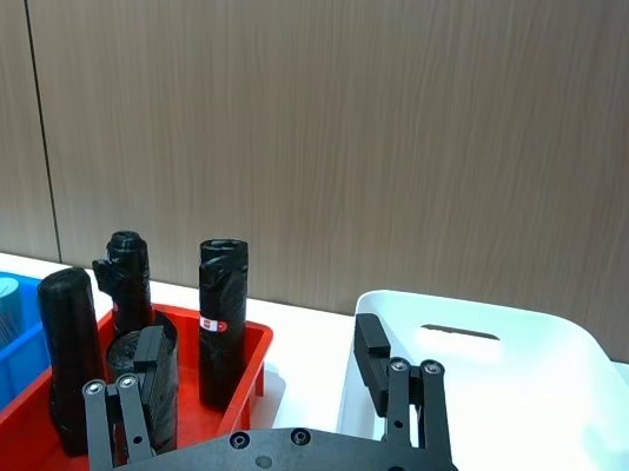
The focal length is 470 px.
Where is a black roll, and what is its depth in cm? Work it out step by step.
Position in the image: (224, 258)
Edges: (223, 239), (223, 409)
Apparent size = 409 - 239 = 170 px
Real size ≈ 16.6 cm
Depth = focal length · real size / apparent size = 470 · 16.6 / 170 = 45.9 cm
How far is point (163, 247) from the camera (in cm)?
67.9
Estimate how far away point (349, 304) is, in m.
0.617
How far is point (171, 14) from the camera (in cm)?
57.1
